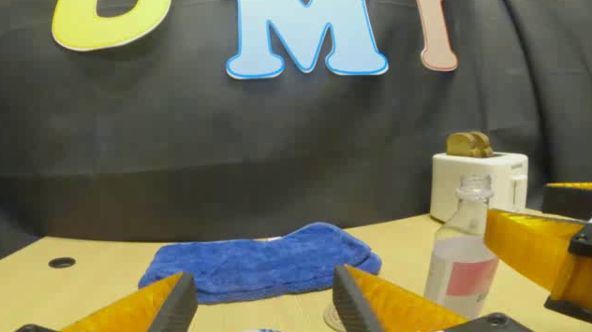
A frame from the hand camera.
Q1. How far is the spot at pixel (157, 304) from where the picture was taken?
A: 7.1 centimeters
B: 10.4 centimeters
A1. B

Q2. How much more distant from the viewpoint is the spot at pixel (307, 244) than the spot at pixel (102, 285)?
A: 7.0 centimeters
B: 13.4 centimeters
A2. B

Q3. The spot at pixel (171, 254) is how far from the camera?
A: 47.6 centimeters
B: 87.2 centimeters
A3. A

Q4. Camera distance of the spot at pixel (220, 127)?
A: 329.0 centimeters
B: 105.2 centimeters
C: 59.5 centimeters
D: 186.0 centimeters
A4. C

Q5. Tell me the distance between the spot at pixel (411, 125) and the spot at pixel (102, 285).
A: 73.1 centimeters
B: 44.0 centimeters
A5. A

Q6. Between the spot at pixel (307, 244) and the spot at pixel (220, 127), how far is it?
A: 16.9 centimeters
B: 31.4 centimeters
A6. B

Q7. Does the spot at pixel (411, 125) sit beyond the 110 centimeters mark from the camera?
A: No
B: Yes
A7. A

